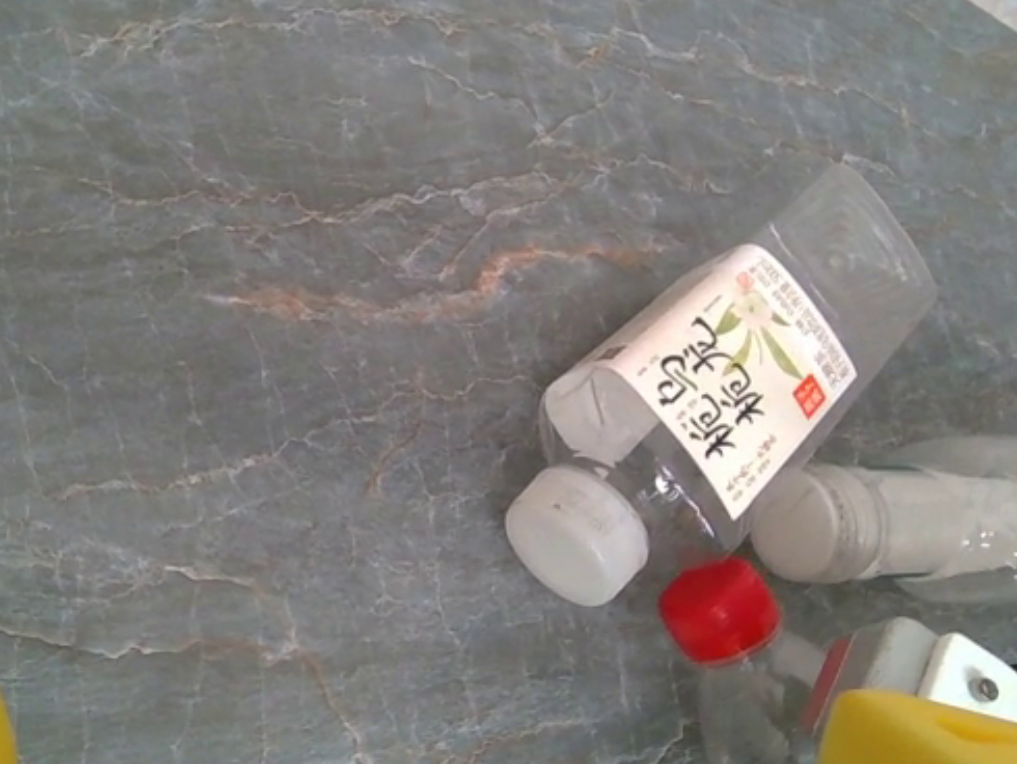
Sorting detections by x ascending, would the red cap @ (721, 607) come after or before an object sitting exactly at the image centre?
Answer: after
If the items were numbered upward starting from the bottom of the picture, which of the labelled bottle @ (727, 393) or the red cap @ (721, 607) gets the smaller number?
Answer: the red cap
